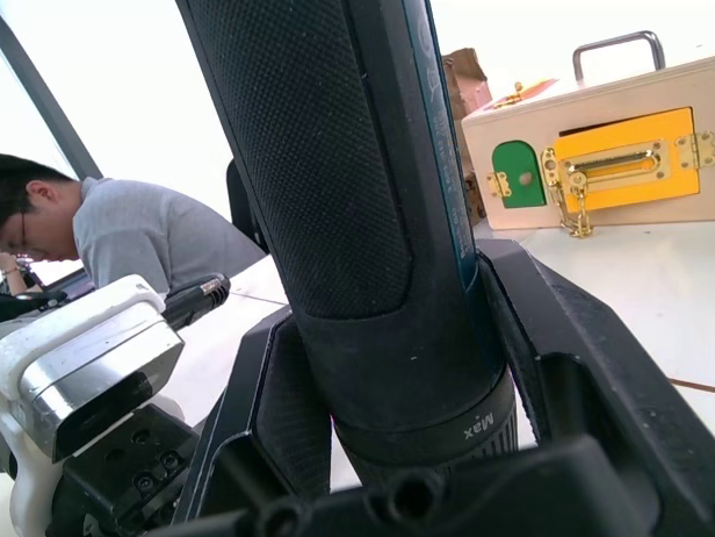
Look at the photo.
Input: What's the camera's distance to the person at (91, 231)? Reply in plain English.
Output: In this image, the depth of the person at (91, 231) is roughly 0.902 m.
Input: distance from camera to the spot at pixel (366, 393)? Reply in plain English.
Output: In camera coordinates, the spot at pixel (366, 393) has a depth of 0.075 m.
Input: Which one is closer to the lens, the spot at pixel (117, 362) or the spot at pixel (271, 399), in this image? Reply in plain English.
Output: Of the spot at pixel (117, 362) and the spot at pixel (271, 399), the shallower in depth is the spot at pixel (271, 399).
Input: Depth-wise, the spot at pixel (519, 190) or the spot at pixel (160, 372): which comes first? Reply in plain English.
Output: Between the spot at pixel (519, 190) and the spot at pixel (160, 372), the one more in the foreground is the spot at pixel (160, 372).
